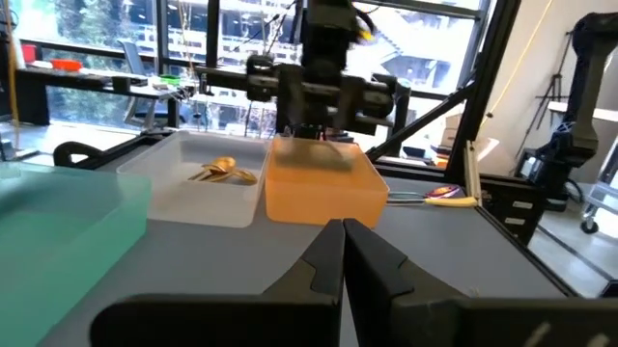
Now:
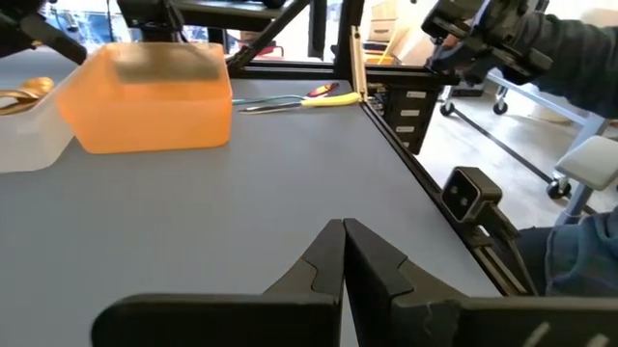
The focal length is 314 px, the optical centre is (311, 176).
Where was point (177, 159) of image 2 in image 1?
hidden
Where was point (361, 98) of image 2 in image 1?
[476, 203]
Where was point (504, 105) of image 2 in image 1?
[594, 224]
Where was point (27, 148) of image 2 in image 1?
[241, 210]
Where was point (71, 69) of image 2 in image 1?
[242, 152]
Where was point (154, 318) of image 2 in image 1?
on the gripper
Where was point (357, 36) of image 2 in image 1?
[471, 149]
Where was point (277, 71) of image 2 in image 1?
[396, 171]
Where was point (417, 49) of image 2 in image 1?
[489, 158]
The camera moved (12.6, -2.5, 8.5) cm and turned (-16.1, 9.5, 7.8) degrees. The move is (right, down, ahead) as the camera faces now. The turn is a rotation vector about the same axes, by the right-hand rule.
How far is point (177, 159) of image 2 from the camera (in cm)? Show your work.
Same point in image 1: hidden, so can't triangulate
Depth by eye ≈ 37.6 cm
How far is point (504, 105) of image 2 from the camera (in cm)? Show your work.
Same point in image 1: (594, 224)
Lens distortion: small
Corrected for the turn = (594, 224) rotated by (16.1, -9.5, -7.8) degrees = (512, 103)
Disparity in x = 512 - 504 = 8 px, too small to triangulate
Depth by eye ≈ 279.7 cm
